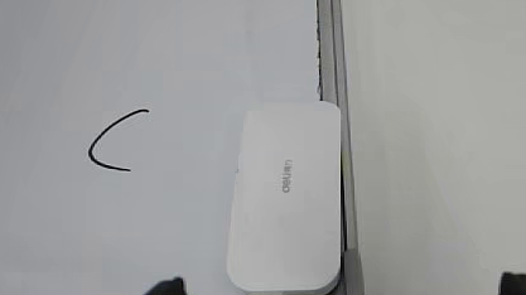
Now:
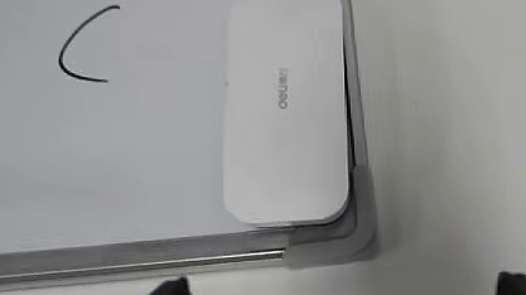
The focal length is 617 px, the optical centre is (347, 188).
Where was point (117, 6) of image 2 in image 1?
[146, 110]
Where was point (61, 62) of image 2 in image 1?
[90, 153]
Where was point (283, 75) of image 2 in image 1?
[288, 165]
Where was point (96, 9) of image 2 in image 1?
[126, 111]
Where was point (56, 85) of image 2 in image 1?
[83, 172]
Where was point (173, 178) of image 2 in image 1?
[177, 255]
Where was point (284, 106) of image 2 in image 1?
[287, 190]
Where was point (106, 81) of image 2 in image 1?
[129, 170]
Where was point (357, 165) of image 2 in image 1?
[348, 249]
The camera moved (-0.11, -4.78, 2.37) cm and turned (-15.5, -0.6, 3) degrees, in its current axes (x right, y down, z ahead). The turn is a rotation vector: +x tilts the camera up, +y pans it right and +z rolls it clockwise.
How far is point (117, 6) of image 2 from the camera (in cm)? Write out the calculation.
Same point in image 1: (146, 110)
Lens distortion: small
Without the rotation = (146, 110) rotated by (15.5, 0.6, -3) degrees = (130, -58)
Shift in y = -58 - 6 = -64 px
Pixels from centre = -58 - 188 = -246 px
Depth = (focal length * move down - pixels from centre * move ahead) / shift = (617 * (-4.78) - (-246) * 2.37) / (-64) = (-2949.26 - (-583.02)) / (-64) = -2366.24 / (-64) = 37.0 cm
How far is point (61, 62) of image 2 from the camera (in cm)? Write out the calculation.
Same point in image 1: (90, 153)
Lens distortion: small
Without the rotation = (90, 153) rotated by (15.5, 0.6, -3) degrees = (79, -6)
Shift in y = -6 - 62 = -68 px
Pixels from centre = -6 - 188 = -194 px
Depth = (focal length * move down - pixels from centre * move ahead) / shift = (617 * (-4.78) - (-194) * 2.37) / (-68) = (-2949.26 - (-459.78)) / (-68) = -2489.48 / (-68) = 36.6 cm
